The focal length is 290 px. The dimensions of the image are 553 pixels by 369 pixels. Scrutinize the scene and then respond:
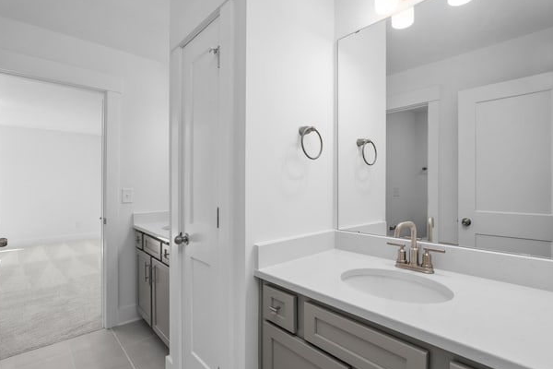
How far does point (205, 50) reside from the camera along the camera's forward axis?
146 centimetres

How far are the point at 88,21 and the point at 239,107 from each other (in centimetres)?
175

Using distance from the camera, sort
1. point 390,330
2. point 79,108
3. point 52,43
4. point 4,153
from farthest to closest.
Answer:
point 4,153, point 79,108, point 52,43, point 390,330

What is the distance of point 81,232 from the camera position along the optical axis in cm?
655

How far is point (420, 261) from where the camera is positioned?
1231 mm

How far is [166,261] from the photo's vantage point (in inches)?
80.3

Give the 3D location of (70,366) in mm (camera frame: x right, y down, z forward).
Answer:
(-1378, 1219, 1944)

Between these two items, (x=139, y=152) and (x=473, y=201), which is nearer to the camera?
(x=473, y=201)

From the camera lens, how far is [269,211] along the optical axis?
1.28 metres

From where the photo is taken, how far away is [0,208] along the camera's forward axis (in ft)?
18.7

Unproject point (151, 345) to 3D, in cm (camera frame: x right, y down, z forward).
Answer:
(-96, 123, 221)

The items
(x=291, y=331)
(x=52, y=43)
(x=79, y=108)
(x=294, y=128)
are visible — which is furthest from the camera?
(x=79, y=108)

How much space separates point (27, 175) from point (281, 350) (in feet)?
23.1

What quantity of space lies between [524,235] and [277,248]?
954 mm

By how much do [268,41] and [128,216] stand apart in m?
2.09

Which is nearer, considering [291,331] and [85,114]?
[291,331]

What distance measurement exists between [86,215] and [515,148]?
7688 millimetres

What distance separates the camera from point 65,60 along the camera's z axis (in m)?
2.32

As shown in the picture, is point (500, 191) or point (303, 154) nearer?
point (500, 191)

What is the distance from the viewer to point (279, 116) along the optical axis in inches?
52.2

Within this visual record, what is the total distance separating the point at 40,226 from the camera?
6054mm

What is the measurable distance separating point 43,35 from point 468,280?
10.3ft

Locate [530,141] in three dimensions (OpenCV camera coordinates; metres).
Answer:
(0.94, -0.16, 1.04)
